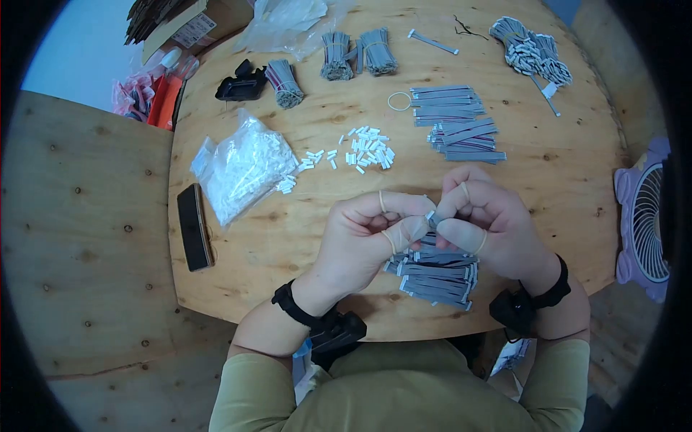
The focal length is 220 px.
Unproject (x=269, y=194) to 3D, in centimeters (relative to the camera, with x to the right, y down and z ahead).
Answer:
(-10.2, -2.3, 31.8)

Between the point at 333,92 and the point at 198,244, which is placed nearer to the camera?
the point at 333,92

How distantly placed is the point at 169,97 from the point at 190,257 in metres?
0.482

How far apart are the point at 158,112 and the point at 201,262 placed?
1.692ft

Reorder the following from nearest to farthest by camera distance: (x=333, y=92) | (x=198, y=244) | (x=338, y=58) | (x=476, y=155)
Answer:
(x=476, y=155) → (x=338, y=58) → (x=333, y=92) → (x=198, y=244)

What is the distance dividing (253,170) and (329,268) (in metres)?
0.187

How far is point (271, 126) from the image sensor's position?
1.087 ft

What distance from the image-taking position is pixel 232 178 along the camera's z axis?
0.300m

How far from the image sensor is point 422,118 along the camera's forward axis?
261 mm

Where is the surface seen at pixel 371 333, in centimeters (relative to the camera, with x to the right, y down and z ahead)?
(4.7, 17.4, 27.4)

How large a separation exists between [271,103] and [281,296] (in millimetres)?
303

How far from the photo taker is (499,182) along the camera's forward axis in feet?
0.741

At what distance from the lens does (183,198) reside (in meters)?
0.372

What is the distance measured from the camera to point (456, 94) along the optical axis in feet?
0.800

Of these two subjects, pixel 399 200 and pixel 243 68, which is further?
pixel 243 68

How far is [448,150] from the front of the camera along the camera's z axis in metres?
0.247

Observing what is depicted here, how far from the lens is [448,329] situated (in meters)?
0.243

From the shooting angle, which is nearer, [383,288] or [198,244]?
[383,288]

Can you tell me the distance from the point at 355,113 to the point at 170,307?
1.874 ft

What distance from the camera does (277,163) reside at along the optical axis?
0.299 m

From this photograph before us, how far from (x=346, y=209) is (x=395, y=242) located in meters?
0.049

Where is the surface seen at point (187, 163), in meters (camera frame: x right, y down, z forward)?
(-0.327, -0.101, 0.391)

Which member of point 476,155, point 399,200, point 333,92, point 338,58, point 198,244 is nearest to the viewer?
point 399,200
